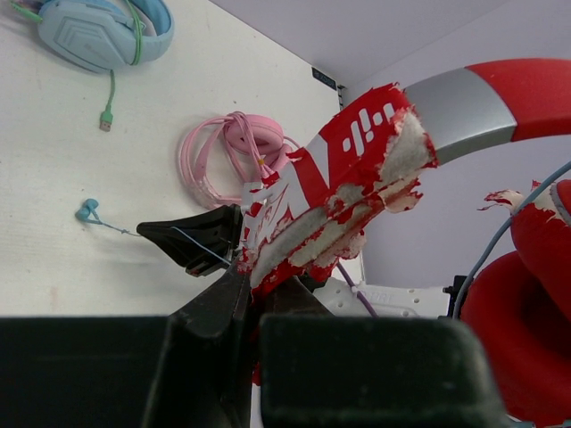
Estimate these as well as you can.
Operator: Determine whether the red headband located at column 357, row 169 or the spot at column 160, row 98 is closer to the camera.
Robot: The red headband located at column 357, row 169.
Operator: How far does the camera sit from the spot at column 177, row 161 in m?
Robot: 0.594 m.
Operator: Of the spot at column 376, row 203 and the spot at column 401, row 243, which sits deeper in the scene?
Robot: The spot at column 401, row 243.
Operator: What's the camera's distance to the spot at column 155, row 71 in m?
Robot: 0.599 m.
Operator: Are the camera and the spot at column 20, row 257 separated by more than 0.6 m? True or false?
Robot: False.
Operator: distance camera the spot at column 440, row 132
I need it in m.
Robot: 0.067 m.
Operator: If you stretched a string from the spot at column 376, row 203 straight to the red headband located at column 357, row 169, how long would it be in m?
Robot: 0.010 m.
